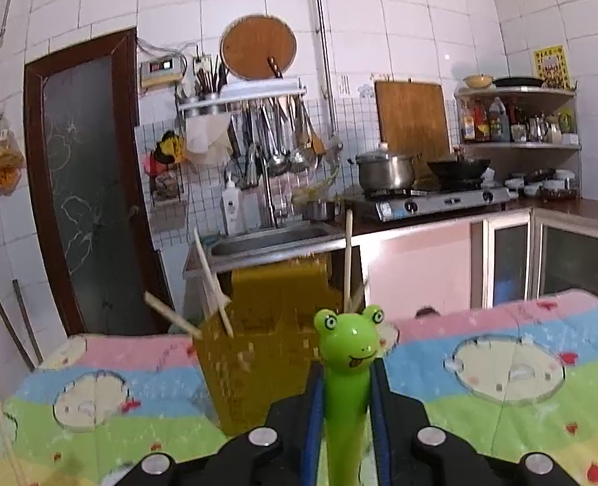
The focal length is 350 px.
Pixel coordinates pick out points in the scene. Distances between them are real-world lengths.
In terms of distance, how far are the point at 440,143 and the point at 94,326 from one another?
2132 millimetres

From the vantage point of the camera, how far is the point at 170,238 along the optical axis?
1.618m

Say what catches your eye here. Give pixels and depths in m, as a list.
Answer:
- green frog-handled fork [346, 400]: 0.100 m
- pastel cartoon cloth [544, 417]: 0.259 m
- yellow utensil basket [257, 365]: 0.315 m

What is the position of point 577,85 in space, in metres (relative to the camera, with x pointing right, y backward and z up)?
(1.535, -1.413, 0.969)

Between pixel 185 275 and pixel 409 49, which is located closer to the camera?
pixel 185 275

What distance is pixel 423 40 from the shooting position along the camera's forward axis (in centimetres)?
174.5

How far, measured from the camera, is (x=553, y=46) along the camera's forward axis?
58.38 inches

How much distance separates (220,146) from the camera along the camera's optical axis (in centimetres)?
149.1

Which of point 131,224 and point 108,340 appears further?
point 131,224

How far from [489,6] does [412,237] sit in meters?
1.923

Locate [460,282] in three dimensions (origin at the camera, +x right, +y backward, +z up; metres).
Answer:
(0.715, -1.450, -0.169)

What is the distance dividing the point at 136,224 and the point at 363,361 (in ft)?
5.514

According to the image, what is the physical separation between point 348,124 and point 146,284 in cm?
127.1

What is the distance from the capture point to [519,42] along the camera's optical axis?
5.682 ft

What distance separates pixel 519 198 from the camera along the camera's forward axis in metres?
1.620

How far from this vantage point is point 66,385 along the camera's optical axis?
0.459 meters

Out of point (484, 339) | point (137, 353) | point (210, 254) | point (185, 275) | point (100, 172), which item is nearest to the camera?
point (484, 339)

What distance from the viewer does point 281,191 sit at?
5.442ft
